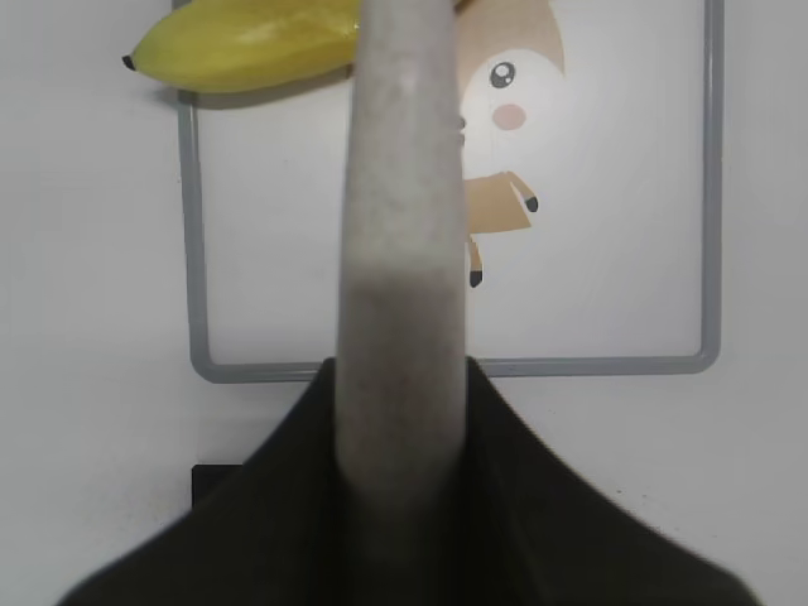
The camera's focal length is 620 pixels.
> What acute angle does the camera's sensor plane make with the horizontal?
Around 7°.
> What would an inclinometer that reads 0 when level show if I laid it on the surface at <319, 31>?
Around 21°.
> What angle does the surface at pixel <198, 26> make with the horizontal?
Around 5°.
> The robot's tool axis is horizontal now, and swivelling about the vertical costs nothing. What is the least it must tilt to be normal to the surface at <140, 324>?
Around 90°.
